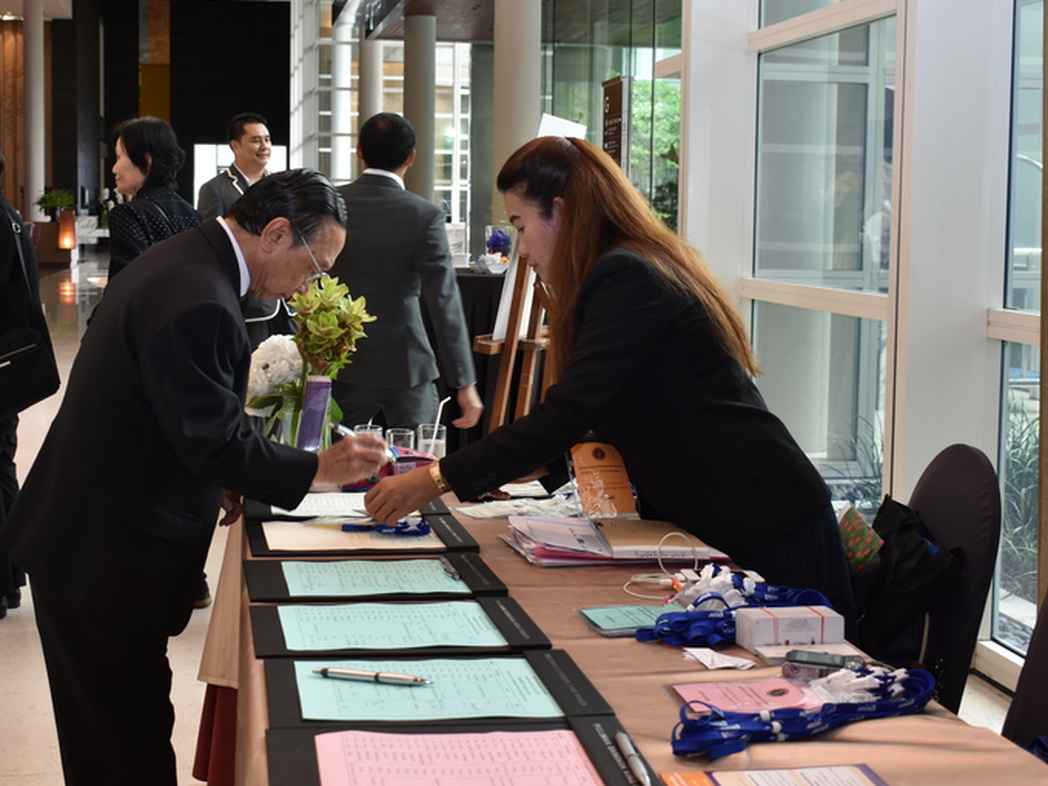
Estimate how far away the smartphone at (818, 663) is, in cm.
183.9
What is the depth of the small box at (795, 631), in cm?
193.6
